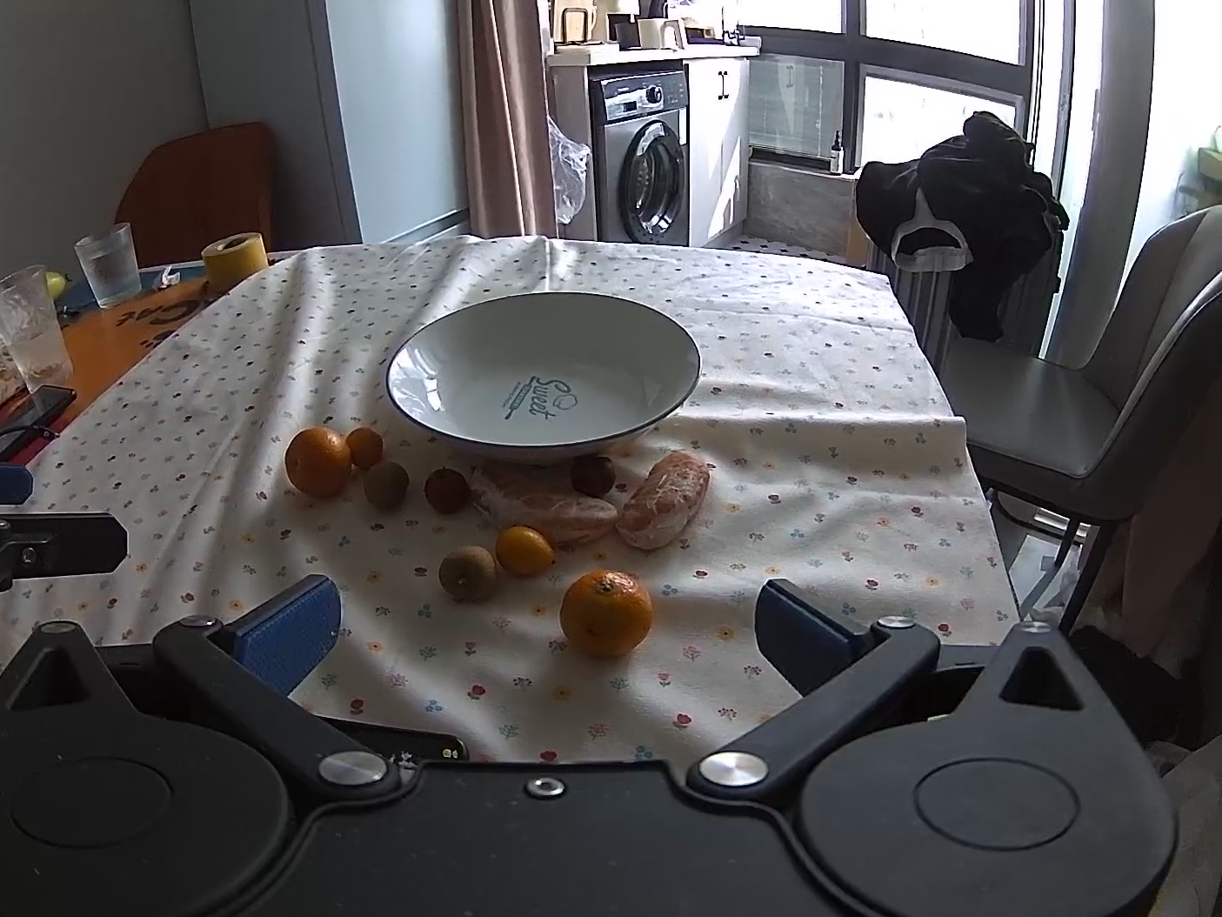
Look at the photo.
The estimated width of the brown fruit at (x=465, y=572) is 2.8 centimeters.
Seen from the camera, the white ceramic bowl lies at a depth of 47.2 centimeters.
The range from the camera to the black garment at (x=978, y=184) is 99.2 centimeters.
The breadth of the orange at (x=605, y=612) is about 4.0 centimeters.
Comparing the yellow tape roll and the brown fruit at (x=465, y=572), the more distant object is the yellow tape roll.
